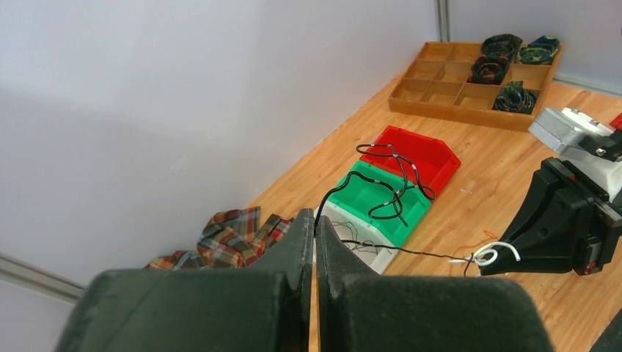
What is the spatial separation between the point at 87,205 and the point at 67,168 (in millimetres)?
89

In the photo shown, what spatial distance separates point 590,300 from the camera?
48.5 cm

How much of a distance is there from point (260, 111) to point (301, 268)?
716 mm

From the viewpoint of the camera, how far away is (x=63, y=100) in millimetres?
526

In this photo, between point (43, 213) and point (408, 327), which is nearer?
point (408, 327)

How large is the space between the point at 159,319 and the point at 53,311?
803mm

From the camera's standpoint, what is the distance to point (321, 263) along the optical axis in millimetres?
87

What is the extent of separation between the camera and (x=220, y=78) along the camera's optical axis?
0.67 meters

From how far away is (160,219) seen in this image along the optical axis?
73.7 centimetres

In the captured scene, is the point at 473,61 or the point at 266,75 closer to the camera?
the point at 266,75

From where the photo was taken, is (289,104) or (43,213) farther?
(289,104)

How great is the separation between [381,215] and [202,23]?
533mm

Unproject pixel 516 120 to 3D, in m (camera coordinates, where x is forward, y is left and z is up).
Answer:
(0.695, -0.441, 0.130)

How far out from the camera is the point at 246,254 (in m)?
0.74

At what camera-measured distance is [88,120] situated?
56.1cm

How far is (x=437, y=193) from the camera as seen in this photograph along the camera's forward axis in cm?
65.8

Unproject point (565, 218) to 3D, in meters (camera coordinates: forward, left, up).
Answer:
(0.261, -0.207, -0.032)
